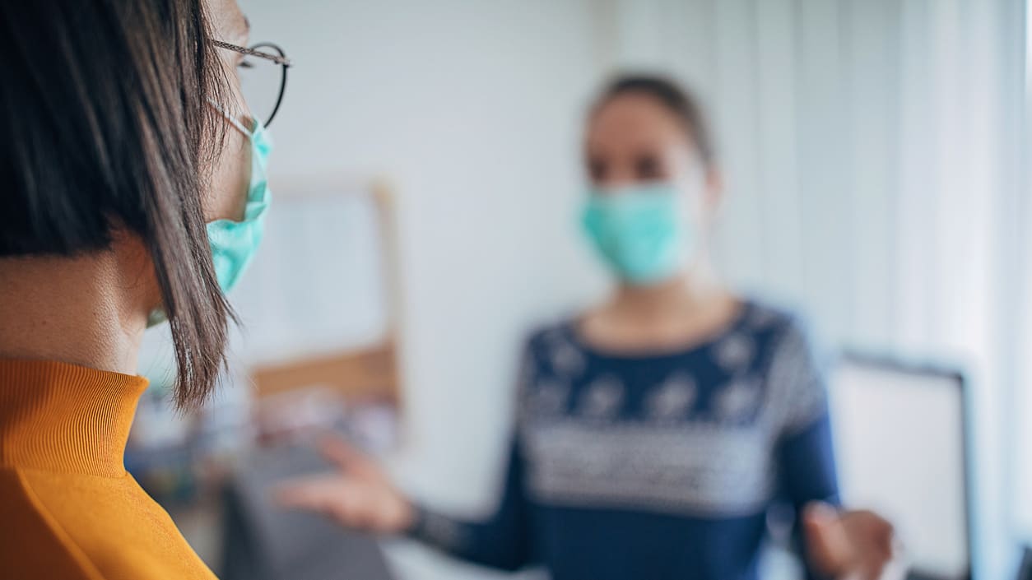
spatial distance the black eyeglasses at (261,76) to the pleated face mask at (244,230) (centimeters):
15
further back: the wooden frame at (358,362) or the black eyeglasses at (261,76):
wooden frame
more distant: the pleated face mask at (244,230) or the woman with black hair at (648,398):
woman with black hair
